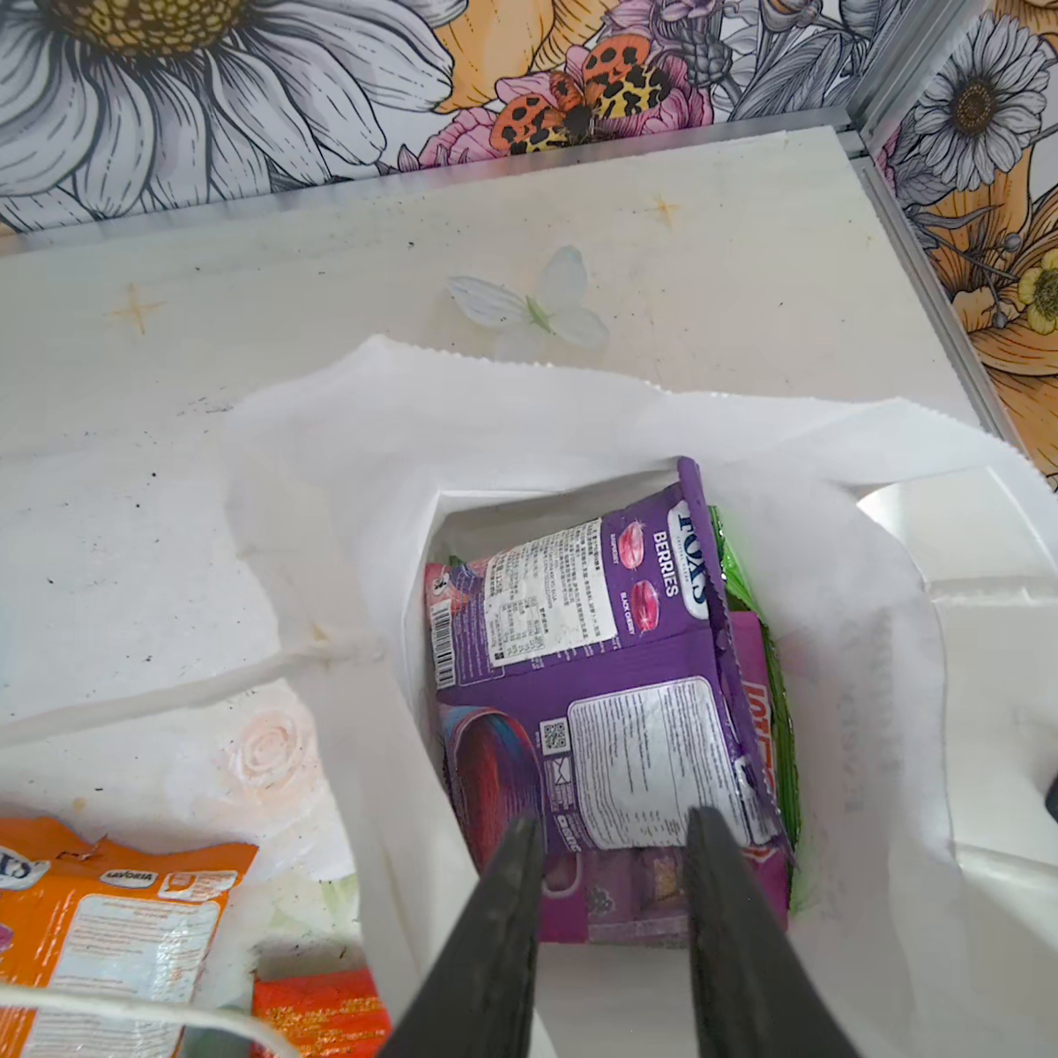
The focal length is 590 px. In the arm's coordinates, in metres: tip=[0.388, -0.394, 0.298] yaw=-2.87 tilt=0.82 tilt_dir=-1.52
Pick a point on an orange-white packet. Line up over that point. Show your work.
Orange-white packet: pixel (42, 909)
Going straight down, the gripper lands at: (522, 775)
Error right in the picture: about -0.201 m
Error up in the picture: about -0.053 m
Picture right, in the arm's axes = (cos(yaw), sin(yaw)) = (cos(-2.87), sin(-2.87)) = (-0.963, -0.268)
Picture up, in the arm's axes = (-sin(yaw), cos(yaw)) = (0.268, -0.963)
Move = error right * picture right + error up * picture up = -0.201 * (-0.963, -0.268) + (-0.053) * (0.268, -0.963) = (0.179, 0.105) m
Goal = tip + move = (0.388, -0.394) + (0.179, 0.105) = (0.567, -0.289) m
Distance to move = sqrt(0.179^2 + 0.105^2) = 0.208 m
Lined up already (within 0.02 m)? 0.208 >= 0.02, so no
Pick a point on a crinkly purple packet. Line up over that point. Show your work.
Crinkly purple packet: pixel (577, 629)
Going straight down, the gripper lands at: (522, 775)
Error right in the picture: about 0.018 m
Error up in the picture: about 0.052 m
Picture right, in the arm's axes = (cos(yaw), sin(yaw)) = (cos(-2.87), sin(-2.87)) = (-0.963, -0.268)
Picture up, in the arm's axes = (-sin(yaw), cos(yaw)) = (0.268, -0.963)
Move = error right * picture right + error up * picture up = 0.018 * (-0.963, -0.268) + 0.052 * (0.268, -0.963) = (-0.003, -0.055) m
Goal = tip + move = (0.388, -0.394) + (-0.003, -0.055) = (0.385, -0.449) m
Distance to move = sqrt((-0.003)^2 + (-0.055)^2) = 0.055 m
Lined up already (within 0.02 m)? 0.055 >= 0.02, so no
